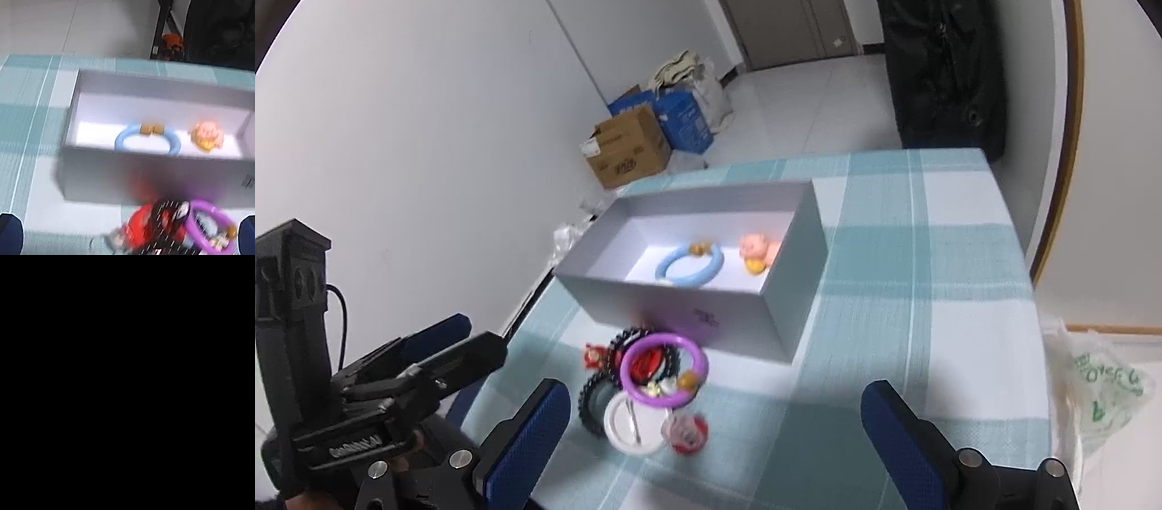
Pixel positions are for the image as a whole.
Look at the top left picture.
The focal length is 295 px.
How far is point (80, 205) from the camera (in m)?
0.23
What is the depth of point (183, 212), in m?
0.20
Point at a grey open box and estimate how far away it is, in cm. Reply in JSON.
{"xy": [158, 173], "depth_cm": 20.2}
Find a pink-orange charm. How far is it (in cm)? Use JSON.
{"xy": [207, 136], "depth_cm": 27.9}
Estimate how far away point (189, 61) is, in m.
0.69
